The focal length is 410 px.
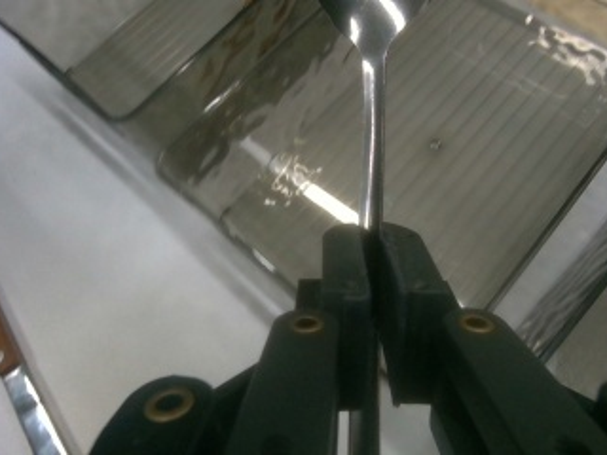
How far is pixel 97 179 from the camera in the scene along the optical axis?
0.951 feet

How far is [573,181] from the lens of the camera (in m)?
0.236

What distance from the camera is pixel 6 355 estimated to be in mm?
250

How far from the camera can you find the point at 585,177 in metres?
0.235

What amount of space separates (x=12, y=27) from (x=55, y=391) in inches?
8.55

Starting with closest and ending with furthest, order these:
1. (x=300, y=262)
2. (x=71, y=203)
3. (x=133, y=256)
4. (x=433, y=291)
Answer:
(x=433, y=291) < (x=300, y=262) < (x=133, y=256) < (x=71, y=203)

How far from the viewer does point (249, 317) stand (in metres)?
0.241

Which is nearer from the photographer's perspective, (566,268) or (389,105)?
(566,268)

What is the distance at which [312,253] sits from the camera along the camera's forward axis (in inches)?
9.73

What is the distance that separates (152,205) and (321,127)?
0.400 feet

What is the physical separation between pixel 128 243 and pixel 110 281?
0.025m

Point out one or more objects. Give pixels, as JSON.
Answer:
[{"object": "thin spoon handle", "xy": [368, 143]}]

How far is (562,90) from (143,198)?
11.19 inches

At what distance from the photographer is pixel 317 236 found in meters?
0.250

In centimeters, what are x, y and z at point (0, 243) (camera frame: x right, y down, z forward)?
(-19.9, 1.1, 28.4)

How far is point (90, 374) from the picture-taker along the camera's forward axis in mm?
245

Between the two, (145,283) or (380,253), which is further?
(145,283)

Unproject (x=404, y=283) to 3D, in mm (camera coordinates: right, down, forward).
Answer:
(18, 10, 74)
